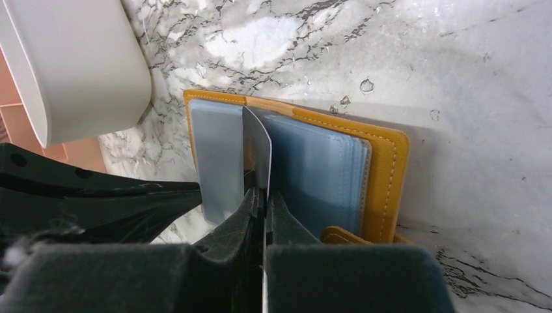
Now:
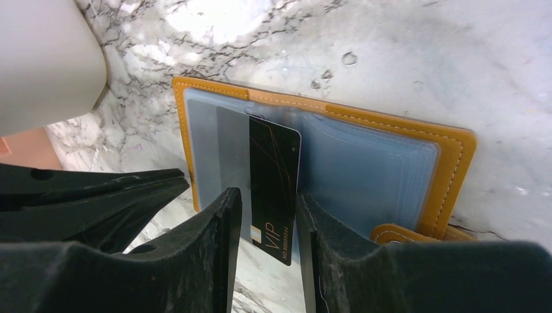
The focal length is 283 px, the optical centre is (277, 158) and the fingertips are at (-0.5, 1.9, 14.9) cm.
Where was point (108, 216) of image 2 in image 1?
[130, 214]
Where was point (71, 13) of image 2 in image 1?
[127, 40]
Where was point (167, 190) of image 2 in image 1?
[184, 200]
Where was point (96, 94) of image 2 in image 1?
[141, 111]
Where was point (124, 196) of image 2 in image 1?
[146, 200]
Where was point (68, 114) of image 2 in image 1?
[115, 127]
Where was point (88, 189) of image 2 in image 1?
[117, 190]
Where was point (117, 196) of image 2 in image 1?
[140, 199]
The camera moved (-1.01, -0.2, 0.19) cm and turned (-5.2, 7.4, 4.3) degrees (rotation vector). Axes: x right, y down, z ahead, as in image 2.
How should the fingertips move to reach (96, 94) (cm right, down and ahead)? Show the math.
Match in image 1: (141, 111)
Lens distortion: small
Without the rotation = (141, 111) rotated by (5.2, -7.4, -4.3) degrees = (85, 92)
Shift in x = 85 - 96 = -11 px
Pixels from centre = 85 - 277 = -192 px
Depth = (focal length * move right - pixels from centre * move ahead) / shift = (283 * (-1.01) - (-192) * 0.19) / (-11) = (-285.83 - (-36.48)) / (-11) = -249.35 / (-11) = 22.7 cm
Right of the camera ~ -14.7 cm
Down from the camera ~ -5.1 cm
From the fingertips = (right, down, depth) - fingertips = (-14.7, -5.1, 22.7) - (-0.5, 1.9, 14.9) = (-14.2, -7.0, 7.8) cm
Between the fingers? no
